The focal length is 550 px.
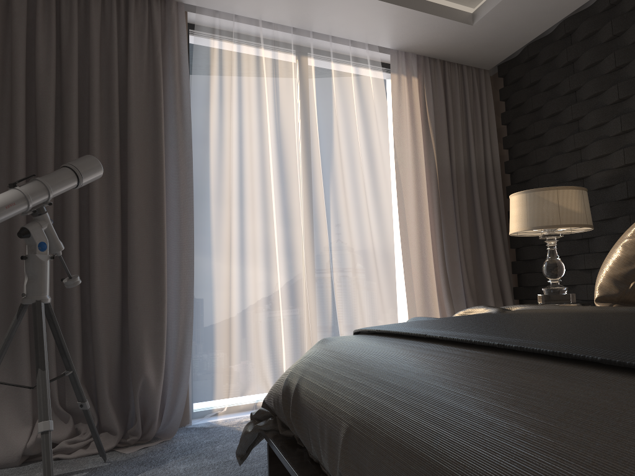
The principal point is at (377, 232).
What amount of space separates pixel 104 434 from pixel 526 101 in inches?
137

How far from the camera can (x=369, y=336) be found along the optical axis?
174 centimetres

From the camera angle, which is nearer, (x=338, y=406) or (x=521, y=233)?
(x=338, y=406)

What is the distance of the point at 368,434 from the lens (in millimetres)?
1072

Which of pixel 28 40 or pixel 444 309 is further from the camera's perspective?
pixel 444 309

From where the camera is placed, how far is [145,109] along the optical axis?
3.09 m

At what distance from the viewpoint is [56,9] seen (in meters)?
2.99

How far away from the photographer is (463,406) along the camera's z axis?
0.88 metres

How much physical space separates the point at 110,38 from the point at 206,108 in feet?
2.05

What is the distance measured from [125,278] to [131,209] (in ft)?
1.26

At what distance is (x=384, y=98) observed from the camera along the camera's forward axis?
402cm

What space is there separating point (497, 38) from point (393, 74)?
31.1 inches

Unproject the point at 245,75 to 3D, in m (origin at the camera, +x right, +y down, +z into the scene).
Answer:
(-0.84, -0.99, 3.46)

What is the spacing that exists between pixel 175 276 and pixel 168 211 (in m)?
0.37

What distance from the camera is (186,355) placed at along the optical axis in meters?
3.02

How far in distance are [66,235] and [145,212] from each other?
39cm

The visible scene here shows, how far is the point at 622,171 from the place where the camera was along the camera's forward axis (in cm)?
328

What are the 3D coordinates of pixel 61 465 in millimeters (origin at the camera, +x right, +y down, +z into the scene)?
(-1429, 1055, 2466)

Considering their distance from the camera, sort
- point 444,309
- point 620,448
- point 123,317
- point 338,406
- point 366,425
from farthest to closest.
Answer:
point 444,309
point 123,317
point 338,406
point 366,425
point 620,448

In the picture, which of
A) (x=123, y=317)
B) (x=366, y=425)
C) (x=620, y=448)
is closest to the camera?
(x=620, y=448)

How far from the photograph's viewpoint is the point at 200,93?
3.31 meters

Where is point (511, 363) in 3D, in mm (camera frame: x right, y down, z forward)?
(242, 237, 988)

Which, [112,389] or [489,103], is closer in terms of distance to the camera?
[112,389]
